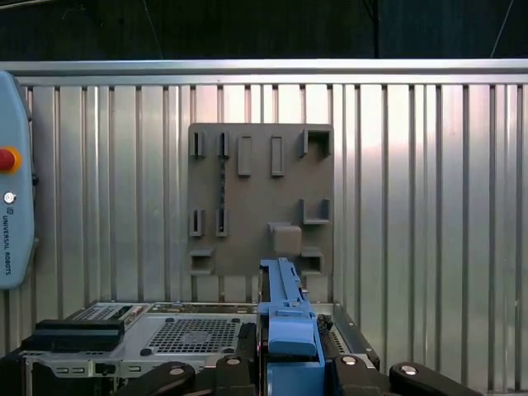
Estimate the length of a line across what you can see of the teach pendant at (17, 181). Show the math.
True size ≈ 27.5 cm
Edge pixels: (17, 83), (17, 287)
Size in the image = 287 - 83 = 204 px
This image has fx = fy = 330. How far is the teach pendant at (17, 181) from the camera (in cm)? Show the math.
Depth = focal length * true size / size in the image = 330 * 27.5 / 204 = 44.5 cm
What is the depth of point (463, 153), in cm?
47.2
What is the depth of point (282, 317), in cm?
13.4
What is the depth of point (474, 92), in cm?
47.1
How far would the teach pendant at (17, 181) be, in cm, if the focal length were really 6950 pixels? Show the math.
Depth = focal length * true size / size in the image = 6950 * 27.5 / 204 = 936.9 cm
